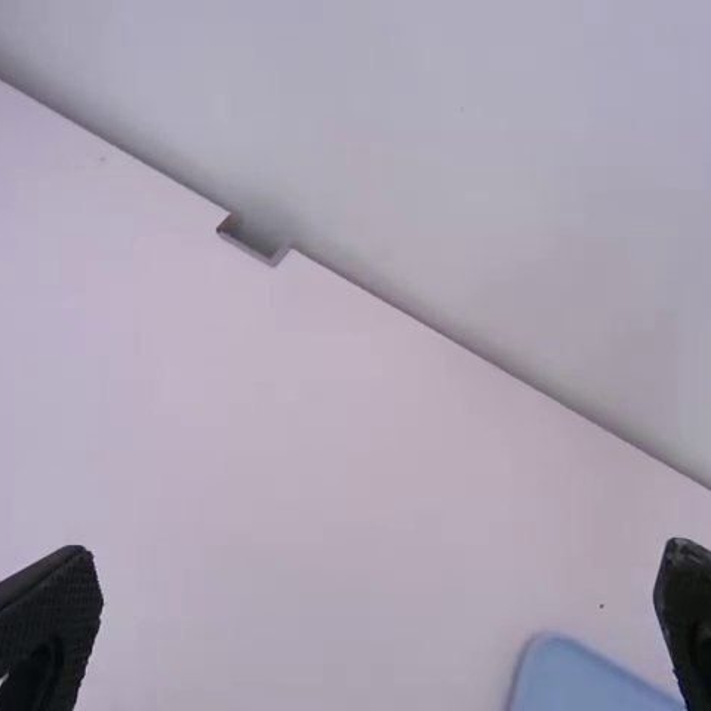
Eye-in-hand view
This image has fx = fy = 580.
Q: Fingertips to the blue tray at 578,680: how far (centimeters)? Answer in a sentence.
A: The blue tray at 578,680 lies roughly 41.2cm from the fingertips.
